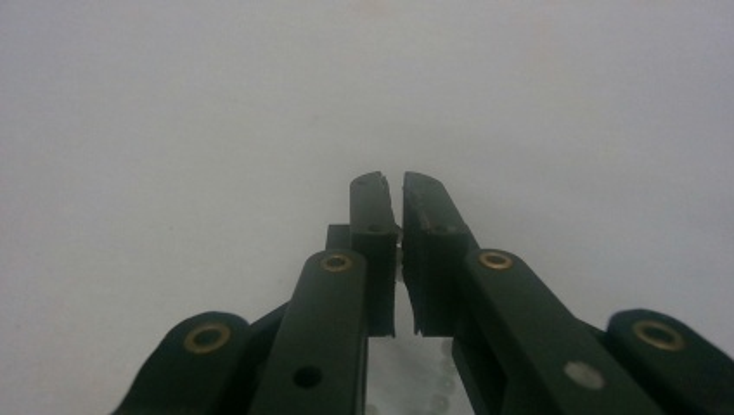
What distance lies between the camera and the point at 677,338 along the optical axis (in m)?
0.057

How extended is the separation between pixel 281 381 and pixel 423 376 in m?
0.091

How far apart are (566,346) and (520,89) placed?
0.167 m

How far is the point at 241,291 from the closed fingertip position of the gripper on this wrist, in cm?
7.1

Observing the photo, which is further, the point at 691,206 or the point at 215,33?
the point at 215,33

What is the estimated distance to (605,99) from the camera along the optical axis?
185mm

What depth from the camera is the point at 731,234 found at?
147mm

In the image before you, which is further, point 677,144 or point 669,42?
point 669,42

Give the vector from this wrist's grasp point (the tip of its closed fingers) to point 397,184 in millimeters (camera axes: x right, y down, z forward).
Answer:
(5, -17, 53)

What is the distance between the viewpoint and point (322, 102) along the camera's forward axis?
0.632 feet

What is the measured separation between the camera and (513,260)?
7.4 centimetres

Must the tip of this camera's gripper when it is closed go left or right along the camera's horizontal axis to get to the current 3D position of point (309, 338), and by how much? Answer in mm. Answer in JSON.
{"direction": "left", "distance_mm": 17}

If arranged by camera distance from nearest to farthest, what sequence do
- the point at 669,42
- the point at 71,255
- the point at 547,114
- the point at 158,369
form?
1. the point at 158,369
2. the point at 71,255
3. the point at 547,114
4. the point at 669,42

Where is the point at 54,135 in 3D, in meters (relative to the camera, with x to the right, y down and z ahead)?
(-0.160, -0.037, 0.191)

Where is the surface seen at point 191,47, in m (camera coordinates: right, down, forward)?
(-0.103, -0.094, 0.221)

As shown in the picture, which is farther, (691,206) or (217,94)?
(217,94)

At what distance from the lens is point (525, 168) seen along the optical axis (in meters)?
0.167

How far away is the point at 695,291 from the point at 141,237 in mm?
218

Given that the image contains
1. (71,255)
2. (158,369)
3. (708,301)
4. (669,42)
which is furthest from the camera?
(669,42)

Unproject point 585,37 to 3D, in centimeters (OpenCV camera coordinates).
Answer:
(12.2, -9.5, 20.8)

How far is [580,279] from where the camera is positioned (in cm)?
14.1

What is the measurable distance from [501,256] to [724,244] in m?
0.132

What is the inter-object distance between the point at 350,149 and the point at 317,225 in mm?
42

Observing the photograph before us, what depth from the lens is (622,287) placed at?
139 mm

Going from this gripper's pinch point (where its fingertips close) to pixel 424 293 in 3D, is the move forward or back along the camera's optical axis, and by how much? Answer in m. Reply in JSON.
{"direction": "back", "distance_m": 0.032}

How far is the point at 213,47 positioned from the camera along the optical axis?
0.718ft

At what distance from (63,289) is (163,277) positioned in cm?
4.1
